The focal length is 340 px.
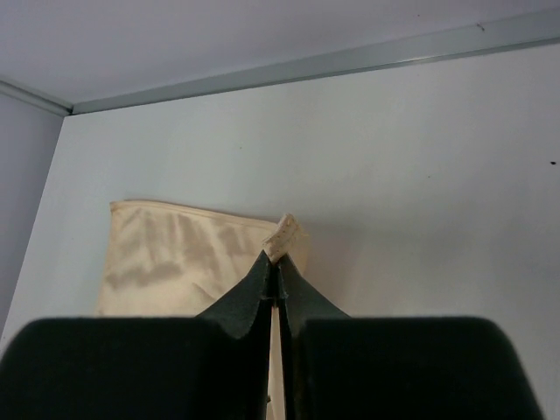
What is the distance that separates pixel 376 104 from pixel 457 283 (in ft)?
0.498

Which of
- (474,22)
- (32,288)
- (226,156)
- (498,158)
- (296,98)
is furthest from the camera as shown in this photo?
(32,288)

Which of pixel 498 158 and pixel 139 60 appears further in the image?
pixel 139 60

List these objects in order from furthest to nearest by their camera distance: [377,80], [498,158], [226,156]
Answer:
1. [226,156]
2. [377,80]
3. [498,158]

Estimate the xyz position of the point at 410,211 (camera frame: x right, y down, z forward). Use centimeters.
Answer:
(9.5, 0.0, 24.6)

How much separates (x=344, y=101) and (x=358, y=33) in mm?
55

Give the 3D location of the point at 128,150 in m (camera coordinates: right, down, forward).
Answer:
(-0.227, -0.092, 0.516)

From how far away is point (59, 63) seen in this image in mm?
493

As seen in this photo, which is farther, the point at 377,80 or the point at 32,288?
the point at 32,288

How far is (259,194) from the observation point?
0.336 m

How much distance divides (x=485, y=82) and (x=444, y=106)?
0.095ft

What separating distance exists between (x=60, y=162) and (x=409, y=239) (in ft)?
2.250

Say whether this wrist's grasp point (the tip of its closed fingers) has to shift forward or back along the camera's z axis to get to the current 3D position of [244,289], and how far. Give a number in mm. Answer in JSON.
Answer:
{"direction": "back", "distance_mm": 47}

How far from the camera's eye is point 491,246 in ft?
0.695

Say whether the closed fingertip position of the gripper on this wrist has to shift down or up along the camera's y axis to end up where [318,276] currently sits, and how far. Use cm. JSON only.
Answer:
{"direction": "down", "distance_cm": 3.2}

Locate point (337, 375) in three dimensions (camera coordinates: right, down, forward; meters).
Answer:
(0.005, 0.015, 0.031)

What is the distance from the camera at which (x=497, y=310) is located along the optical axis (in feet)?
0.665

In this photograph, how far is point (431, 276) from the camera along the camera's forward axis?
9.00 inches

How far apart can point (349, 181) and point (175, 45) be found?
0.249 m

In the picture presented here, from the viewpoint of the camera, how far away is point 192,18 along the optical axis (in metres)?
0.316

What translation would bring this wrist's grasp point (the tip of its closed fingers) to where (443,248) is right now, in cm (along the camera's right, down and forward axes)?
(11.2, 0.4, 7.9)

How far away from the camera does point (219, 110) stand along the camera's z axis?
405mm

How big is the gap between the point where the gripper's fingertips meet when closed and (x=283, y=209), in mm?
167

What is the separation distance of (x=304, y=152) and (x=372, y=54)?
4.01 inches

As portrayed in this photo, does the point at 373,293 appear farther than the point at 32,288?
No

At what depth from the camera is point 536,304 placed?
193 millimetres

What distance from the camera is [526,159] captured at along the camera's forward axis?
8.30 inches
